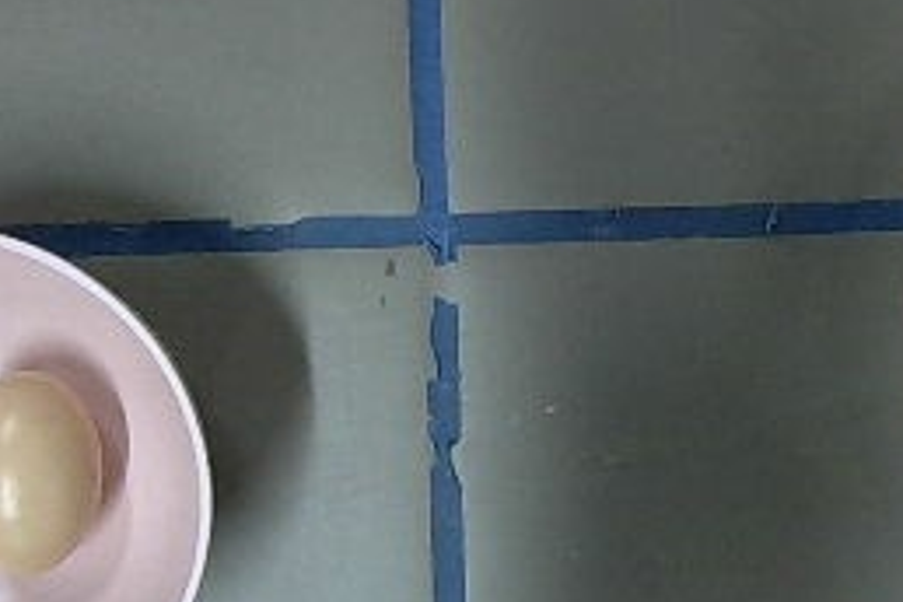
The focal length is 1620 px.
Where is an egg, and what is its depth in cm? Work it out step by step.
Location: (29, 446)
Opposite edges: (24, 372), (24, 572)
Size in pixels = 572 - 372 = 200 px
Real size: about 5.7 cm
Depth = focal length * real size / size in pixels = 1620 * 5.7 / 200 = 46.2 cm
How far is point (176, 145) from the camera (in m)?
0.495
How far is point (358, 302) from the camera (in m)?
0.499
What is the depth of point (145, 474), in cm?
48.3
